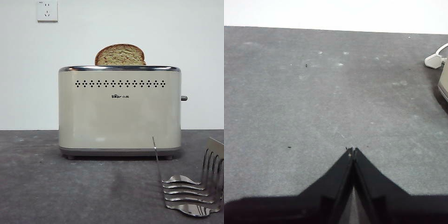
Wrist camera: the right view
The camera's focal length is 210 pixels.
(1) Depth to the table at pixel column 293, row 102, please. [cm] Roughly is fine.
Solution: 35 cm
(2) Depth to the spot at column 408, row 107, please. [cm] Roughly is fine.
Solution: 35 cm
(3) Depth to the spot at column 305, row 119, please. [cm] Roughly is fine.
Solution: 32 cm
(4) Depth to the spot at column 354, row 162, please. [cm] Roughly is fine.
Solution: 11 cm
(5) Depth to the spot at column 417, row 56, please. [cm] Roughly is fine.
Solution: 54 cm
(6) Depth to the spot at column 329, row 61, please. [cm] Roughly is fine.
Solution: 49 cm
